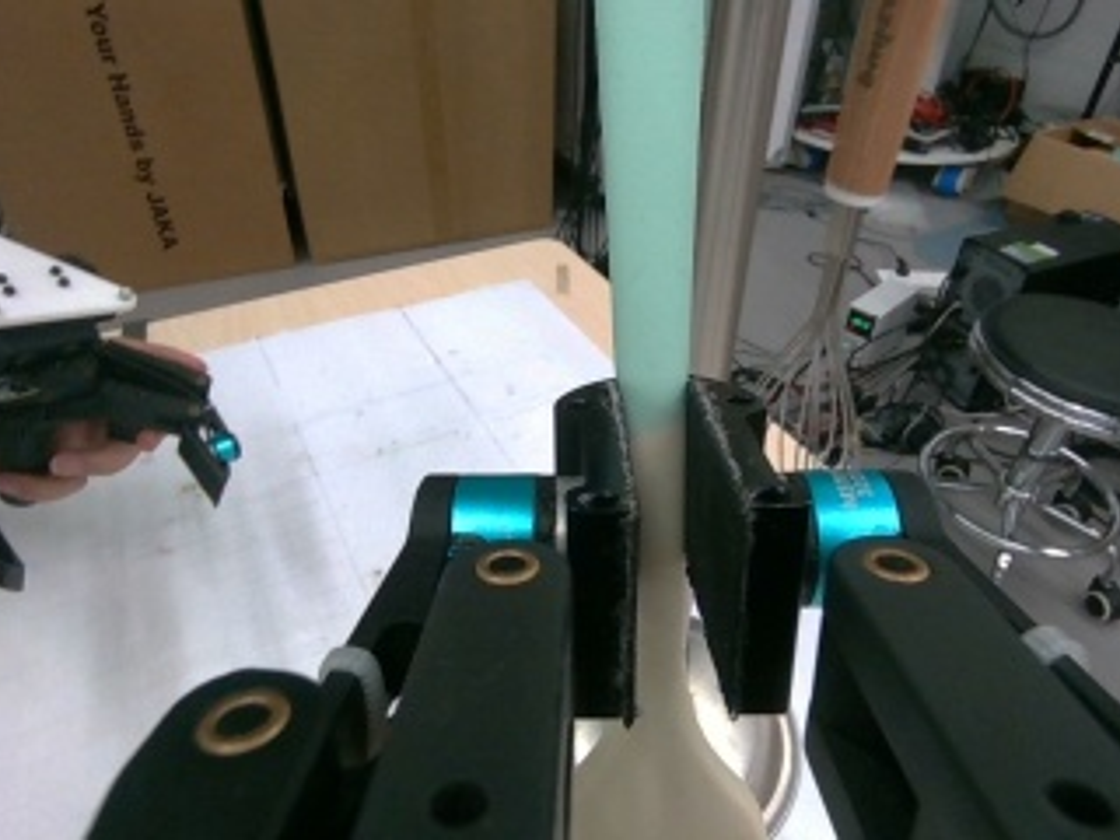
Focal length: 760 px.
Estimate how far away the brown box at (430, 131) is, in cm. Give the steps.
Physical span ~ 73.3 cm
Edge pixels: (285, 131), (551, 131)
Apparent span = 551 - 285 = 266 px
Distance from the camera = focal length * physical span / apparent span = 760 * 73.3 / 266 = 209.4 cm
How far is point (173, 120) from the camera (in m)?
1.804
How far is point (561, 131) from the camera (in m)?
2.421
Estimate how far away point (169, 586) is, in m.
0.453
